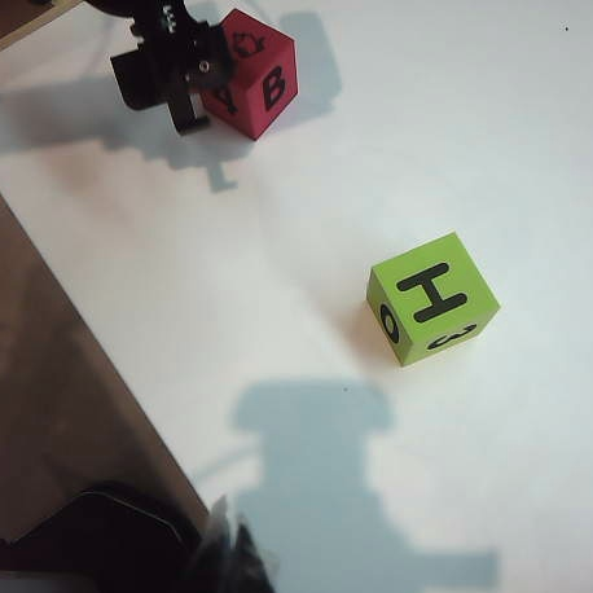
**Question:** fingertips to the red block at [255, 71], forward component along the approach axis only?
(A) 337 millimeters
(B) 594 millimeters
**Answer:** (A)

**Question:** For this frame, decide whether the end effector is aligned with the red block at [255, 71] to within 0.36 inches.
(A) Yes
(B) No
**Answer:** (B)

